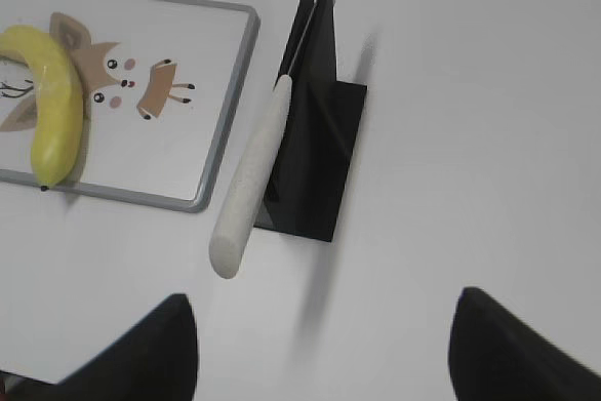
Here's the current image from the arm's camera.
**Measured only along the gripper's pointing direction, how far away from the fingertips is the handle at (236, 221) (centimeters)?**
15.4 centimetres.

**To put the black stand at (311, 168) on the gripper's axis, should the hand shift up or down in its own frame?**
Shift down.

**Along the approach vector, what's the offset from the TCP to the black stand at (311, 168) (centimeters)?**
It's 29.6 centimetres.

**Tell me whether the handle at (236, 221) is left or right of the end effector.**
Looks like left.

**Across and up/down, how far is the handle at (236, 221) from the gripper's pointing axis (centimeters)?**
The gripper should go 4.6 centimetres to the left and 3.7 centimetres down.

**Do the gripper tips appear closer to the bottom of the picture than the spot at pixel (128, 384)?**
No.

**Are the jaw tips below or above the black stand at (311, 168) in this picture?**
The jaw tips appear below the black stand at (311, 168) in the picture.

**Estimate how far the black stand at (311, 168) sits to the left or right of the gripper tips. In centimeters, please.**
0.6 centimetres to the left or so.

